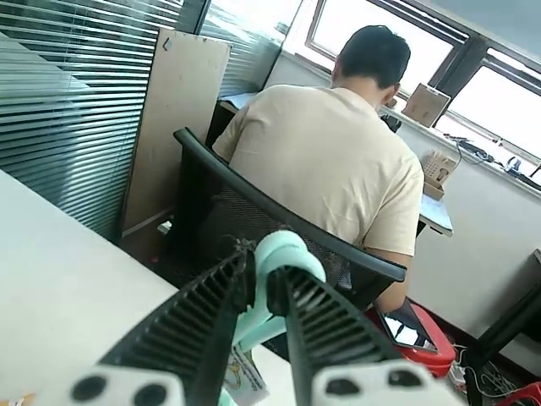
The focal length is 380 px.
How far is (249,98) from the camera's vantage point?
180.6cm

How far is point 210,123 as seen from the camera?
1.475 metres

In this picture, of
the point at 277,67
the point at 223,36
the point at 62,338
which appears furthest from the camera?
the point at 277,67

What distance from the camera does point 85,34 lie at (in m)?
0.865

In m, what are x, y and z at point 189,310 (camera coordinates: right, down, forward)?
(-0.024, 0.030, 0.105)

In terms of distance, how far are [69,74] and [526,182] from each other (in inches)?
83.60

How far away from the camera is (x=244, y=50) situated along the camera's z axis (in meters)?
1.564

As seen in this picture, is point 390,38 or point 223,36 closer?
point 390,38

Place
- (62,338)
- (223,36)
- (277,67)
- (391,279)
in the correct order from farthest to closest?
(277,67)
(223,36)
(391,279)
(62,338)

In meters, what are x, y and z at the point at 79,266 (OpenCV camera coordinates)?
(-0.297, 0.094, 0.568)

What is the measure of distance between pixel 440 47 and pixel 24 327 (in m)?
2.108

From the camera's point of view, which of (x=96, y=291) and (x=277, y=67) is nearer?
(x=96, y=291)

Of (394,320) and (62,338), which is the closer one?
(62,338)

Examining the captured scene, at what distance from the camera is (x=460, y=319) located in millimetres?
2348

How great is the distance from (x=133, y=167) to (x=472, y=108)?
178.0cm

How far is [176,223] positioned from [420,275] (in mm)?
1907

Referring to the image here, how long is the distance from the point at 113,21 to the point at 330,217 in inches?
27.30

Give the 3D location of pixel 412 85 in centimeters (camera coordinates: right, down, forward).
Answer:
(71.5, -63.5, 205.2)

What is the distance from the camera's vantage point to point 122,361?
0.085m

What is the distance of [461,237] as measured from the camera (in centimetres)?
219.1

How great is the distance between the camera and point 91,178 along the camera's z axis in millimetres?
1108

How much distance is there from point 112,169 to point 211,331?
3.886ft

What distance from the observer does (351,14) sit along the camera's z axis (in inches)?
76.87
